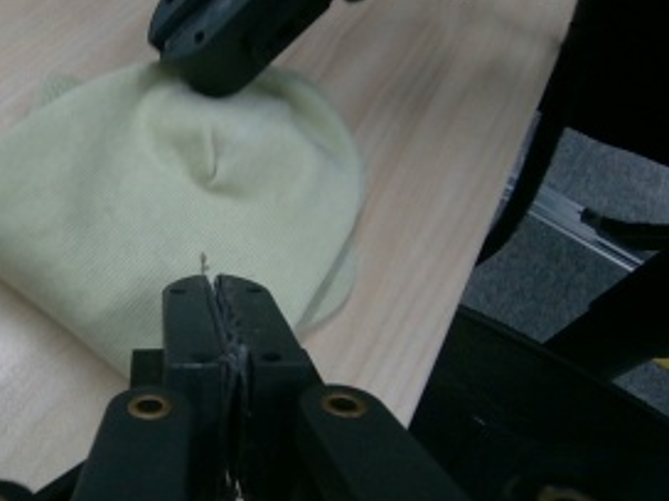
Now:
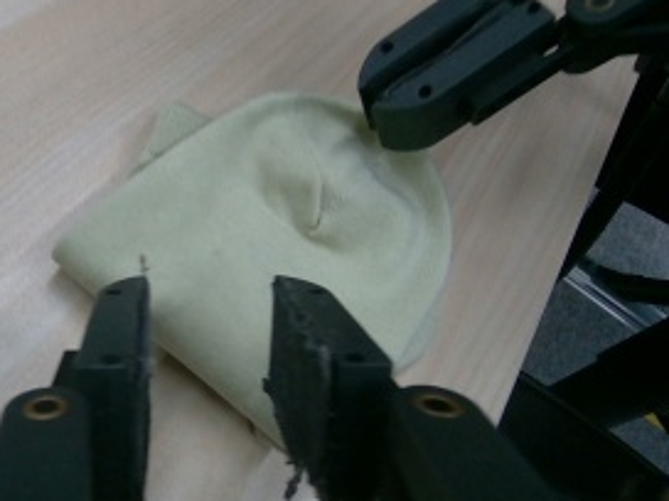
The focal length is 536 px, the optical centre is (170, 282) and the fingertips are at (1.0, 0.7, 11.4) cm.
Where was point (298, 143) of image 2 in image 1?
[183, 97]
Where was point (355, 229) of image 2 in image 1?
[254, 171]
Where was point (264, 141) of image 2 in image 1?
[153, 99]
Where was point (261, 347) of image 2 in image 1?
[152, 312]
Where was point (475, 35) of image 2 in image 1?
out of view
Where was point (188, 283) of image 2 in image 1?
[77, 242]
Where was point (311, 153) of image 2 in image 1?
[196, 104]
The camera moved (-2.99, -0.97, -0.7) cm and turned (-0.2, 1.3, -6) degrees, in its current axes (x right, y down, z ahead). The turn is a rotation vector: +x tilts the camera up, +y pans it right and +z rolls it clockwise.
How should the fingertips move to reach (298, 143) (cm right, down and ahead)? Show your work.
In image 1: (183, 97)
Lens distortion: small
Corrected for the turn = (183, 97) rotated by (0.2, -1.3, 6) degrees = (190, 97)
Disparity in x = 190 - 298 = -108 px
Pixels from centre = 190 - 170 = 20 px
Depth = (focal length * move right - pixels from centre * move ahead) / disparity = (536 * (-2.99) - 20 * (-0.7)) / (-108) = (-1602.64 - (-14)) / (-108) = -1588.64 / (-108) = 14.7 cm
Right of the camera = (x - centre x) * depth / focal length = (298 - 170) * 14.7 / 536 = 3.5 cm
Down from the camera = (y - centre y) * depth / focal length = (143 - 282) * 14.7 / 536 = -3.8 cm
Offset = (right, down, depth) - fingertips = (3.5, -3.8, 14.7) - (1.0, 0.7, 11.4) = (2.5, -4.5, 3.3) cm
Would closing now pinch that exact spot? no
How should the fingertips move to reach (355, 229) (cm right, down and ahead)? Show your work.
In image 1: (254, 171)
Lens distortion: small
Corrected for the turn = (254, 171) rotated by (0.2, -1.3, 6) degrees = (253, 178)
Disparity in x = 253 - 355 = -102 px
Pixels from centre = 253 - 170 = 83 px
Depth = (focal length * move right - pixels from centre * move ahead) / disparity = (536 * (-2.99) - 83 * (-0.7)) / (-102) = (-1602.64 - (-58.1)) / (-102) = -1544.54 / (-102) = 15.1 cm
Right of the camera = (x - centre x) * depth / focal length = (355 - 170) * 15.1 / 536 = 5.2 cm
Down from the camera = (y - centre y) * depth / focal length = (229 - 282) * 15.1 / 536 = -1.5 cm
Offset = (right, down, depth) - fingertips = (5.2, -1.5, 15.1) - (1.0, 0.7, 11.4) = (4.2, -2.2, 3.7) cm
Would closing now pinch that exact spot? no
